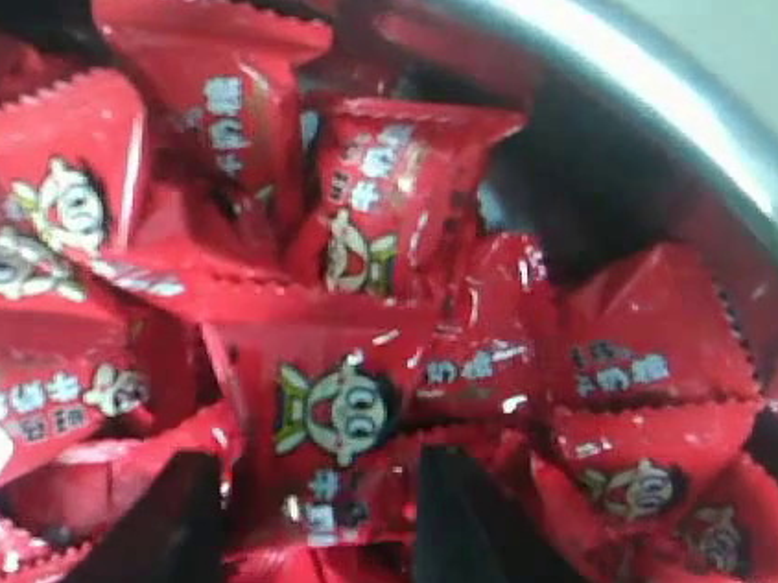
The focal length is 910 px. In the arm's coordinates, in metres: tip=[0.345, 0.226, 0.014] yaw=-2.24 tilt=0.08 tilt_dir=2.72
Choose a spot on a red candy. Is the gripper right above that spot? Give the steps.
Red candy: at (404, 163)
Where the gripper would land: (320, 513)
Error right in the picture: about 0.010 m
Error up in the picture: about 0.044 m
Picture right, in the arm's axes = (cos(yaw), sin(yaw)) = (cos(-2.24), sin(-2.24)) = (-0.620, -0.784)
Picture up, in the arm's axes = (-sin(yaw), cos(yaw)) = (0.784, -0.620)
Move = error right * picture right + error up * picture up = 0.010 * (-0.620, -0.784) + 0.044 * (0.784, -0.620) = (0.028, -0.035) m
Goal = tip + move = (0.345, 0.226) + (0.028, -0.035) = (0.373, 0.191) m
Length of the move = sqrt(0.028^2 + (-0.035)^2) = 0.045 m
Lined up (within 0.02 m)? 0.045 >= 0.02, so no
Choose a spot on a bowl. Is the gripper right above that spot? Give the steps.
Bowl: at (636, 152)
Where the gripper would land: (320, 513)
Error right in the picture: about 0.036 m
Error up in the picture: about 0.049 m
Picture right, in the arm's axes = (cos(yaw), sin(yaw)) = (cos(-2.24), sin(-2.24)) = (-0.620, -0.784)
Picture up, in the arm's axes = (-sin(yaw), cos(yaw)) = (0.784, -0.620)
Move = error right * picture right + error up * picture up = 0.036 * (-0.620, -0.784) + 0.049 * (0.784, -0.620) = (0.016, -0.059) m
Goal = tip + move = (0.345, 0.226) + (0.016, -0.059) = (0.361, 0.167) m
Length of the move = sqrt(0.016^2 + (-0.059)^2) = 0.061 m
Lined up (within 0.02 m)? 0.061 >= 0.02, so no
